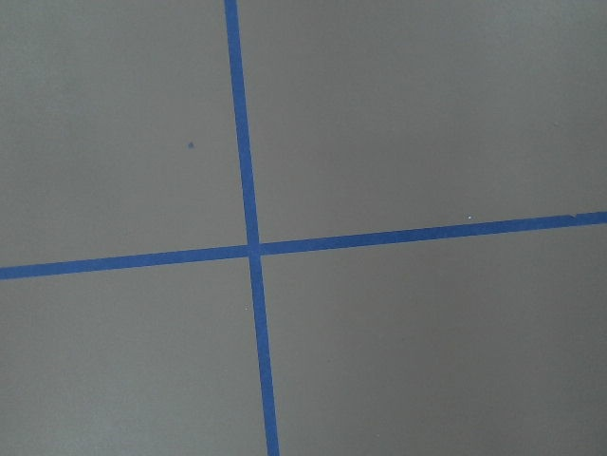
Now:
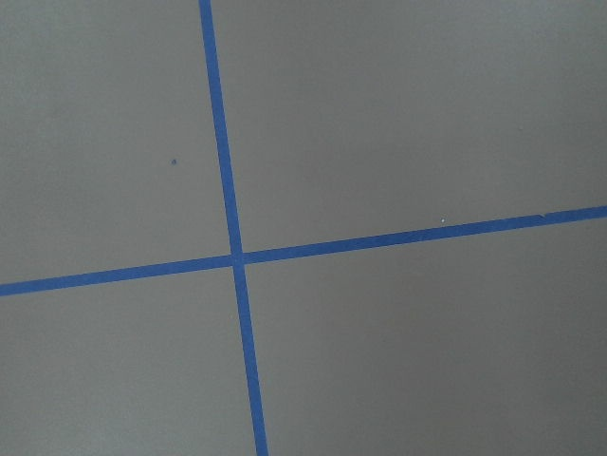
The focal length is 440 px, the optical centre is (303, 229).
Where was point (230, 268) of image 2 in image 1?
[246, 259]
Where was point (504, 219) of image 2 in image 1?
[533, 218]
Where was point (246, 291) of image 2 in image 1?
[261, 283]
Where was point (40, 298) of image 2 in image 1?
[47, 283]
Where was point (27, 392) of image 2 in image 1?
[31, 379]
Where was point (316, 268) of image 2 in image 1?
[335, 262]
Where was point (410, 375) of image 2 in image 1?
[428, 376]
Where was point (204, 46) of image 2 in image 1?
[226, 23]
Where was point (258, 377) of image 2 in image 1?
[271, 372]
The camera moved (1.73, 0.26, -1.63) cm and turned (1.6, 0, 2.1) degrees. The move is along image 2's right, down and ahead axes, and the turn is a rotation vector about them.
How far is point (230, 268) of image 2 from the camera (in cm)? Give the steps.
In image 1: (246, 259)
Lens distortion: small
Without the rotation = (246, 259) rotated by (-1.6, 0, -2.1) degrees = (247, 273)
Disparity in x = 247 - 230 = 17 px
Pixels from centre = 247 - 303 = -56 px
Depth = (focal length * move right - pixels from centre * move ahead) / disparity = (440 * 1.73 - (-56) * (-1.63)) / 17 = (761.2 - 91.28) / 17 = 669.92 / 17 = 39.4 cm
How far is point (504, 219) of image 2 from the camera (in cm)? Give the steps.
In image 1: (533, 218)
Lens distortion: small
Without the rotation = (533, 218) rotated by (-1.6, 0, -2.1) degrees = (533, 222)
Disparity in x = 533 - 504 = 29 px
Pixels from centre = 533 - 303 = 230 px
Depth = (focal length * move right - pixels from centre * move ahead) / disparity = (440 * 1.73 - 230 * (-1.63)) / 29 = (761.2 - (-374.9)) / 29 = 1136.1 / 29 = 39.2 cm
